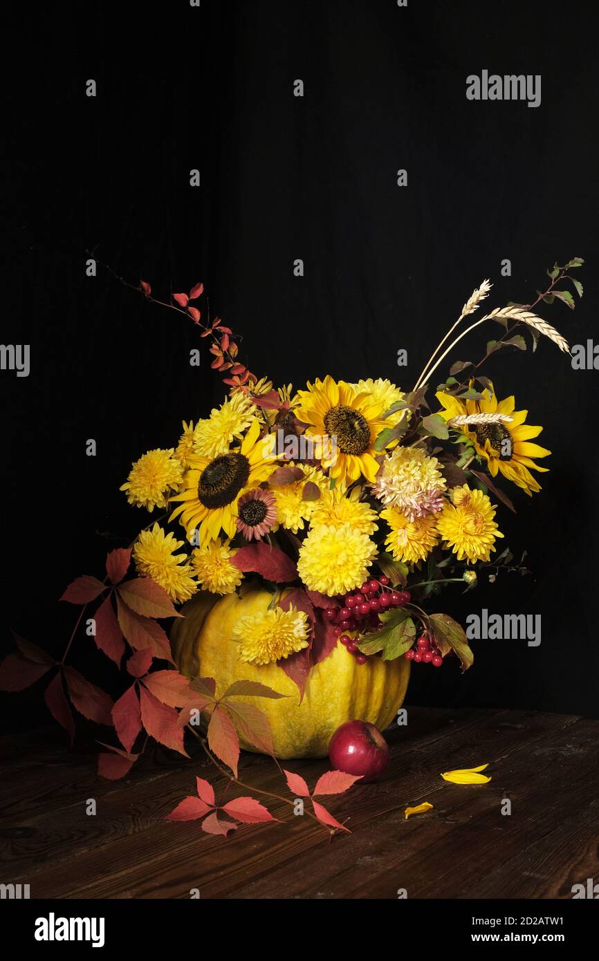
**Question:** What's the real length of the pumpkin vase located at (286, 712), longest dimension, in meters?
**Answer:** close to 0.27 m

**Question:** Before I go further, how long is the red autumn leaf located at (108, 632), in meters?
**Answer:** I'd guess 0.07 m.

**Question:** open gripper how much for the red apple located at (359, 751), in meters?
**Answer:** I'd put it at 0.07 m.

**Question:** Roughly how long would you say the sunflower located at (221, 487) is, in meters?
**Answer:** I'd put the sunflower located at (221, 487) at 0.15 m.

